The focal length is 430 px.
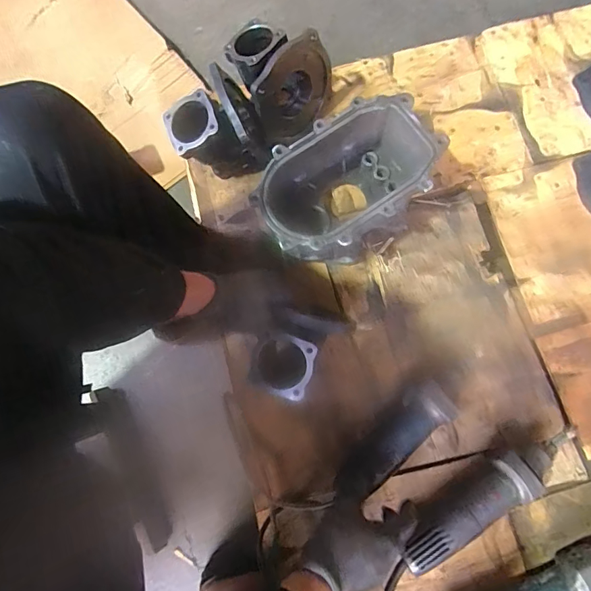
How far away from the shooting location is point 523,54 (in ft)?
2.445

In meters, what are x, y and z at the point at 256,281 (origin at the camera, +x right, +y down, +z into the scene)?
(-0.048, -0.017, 0.523)

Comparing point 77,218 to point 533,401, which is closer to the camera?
point 77,218

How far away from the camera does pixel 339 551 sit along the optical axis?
1.834ft

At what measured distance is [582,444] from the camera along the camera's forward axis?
2.002 feet

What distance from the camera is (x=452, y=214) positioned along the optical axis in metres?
0.706

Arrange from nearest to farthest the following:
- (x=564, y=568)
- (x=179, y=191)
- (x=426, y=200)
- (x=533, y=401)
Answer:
1. (x=564, y=568)
2. (x=533, y=401)
3. (x=426, y=200)
4. (x=179, y=191)

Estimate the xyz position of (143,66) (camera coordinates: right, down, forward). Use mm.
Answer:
(-314, -472, 883)

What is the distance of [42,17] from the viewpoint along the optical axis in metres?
0.935

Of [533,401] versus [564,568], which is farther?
[533,401]

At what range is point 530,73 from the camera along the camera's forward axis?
2.421 ft

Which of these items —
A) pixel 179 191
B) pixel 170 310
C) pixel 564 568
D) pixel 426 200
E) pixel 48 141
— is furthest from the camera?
pixel 179 191

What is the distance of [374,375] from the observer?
66.1cm

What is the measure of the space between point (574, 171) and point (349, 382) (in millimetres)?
508

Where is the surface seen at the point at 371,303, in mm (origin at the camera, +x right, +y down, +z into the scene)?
(121, 13, 683)

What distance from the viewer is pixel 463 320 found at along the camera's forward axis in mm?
669

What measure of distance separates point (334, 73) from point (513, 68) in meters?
0.307

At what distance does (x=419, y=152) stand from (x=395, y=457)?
43.8cm

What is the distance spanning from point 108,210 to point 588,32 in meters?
0.855

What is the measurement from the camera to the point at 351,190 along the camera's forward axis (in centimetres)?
71.4

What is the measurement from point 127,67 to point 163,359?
2.006ft

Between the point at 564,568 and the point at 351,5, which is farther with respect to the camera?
the point at 351,5

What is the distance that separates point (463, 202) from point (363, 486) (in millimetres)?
472
